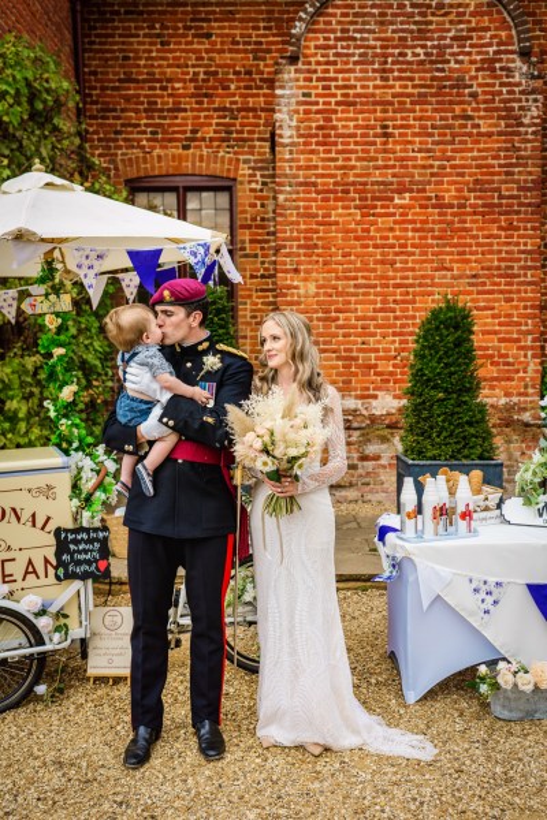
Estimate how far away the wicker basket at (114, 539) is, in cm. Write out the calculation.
Edges: (113, 514), (122, 559)
Physical size ≈ 36.4 cm
Size in the image = √((122 - 113)² + (559 - 514)²) = 46 px
Focal length ≈ 840 px
Depth = focal length × physical size / size in the image = 840 × 36.4 / 46 = 664.7 cm
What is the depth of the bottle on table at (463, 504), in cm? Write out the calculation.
Edges: (463, 474), (464, 535)
Physical size ≈ 31.1 cm
Size in the image = √((464 - 463)² + (535 - 474)²) = 61 px
Depth = focal length × physical size / size in the image = 840 × 31.1 / 61 = 428.3 cm
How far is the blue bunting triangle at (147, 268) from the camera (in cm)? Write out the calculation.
Edges: (150, 249), (150, 294)
Physical size ≈ 27.9 cm
Size in the image = 294 - 249 = 45 px
Depth = focal length × physical size / size in the image = 840 × 27.9 / 45 = 520.8 cm
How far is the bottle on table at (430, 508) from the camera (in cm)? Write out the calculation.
Edges: (430, 477), (430, 538)
Physical size ≈ 30.7 cm
Size in the image = 538 - 477 = 61 px
Depth = focal length × physical size / size in the image = 840 × 30.7 / 61 = 422.8 cm
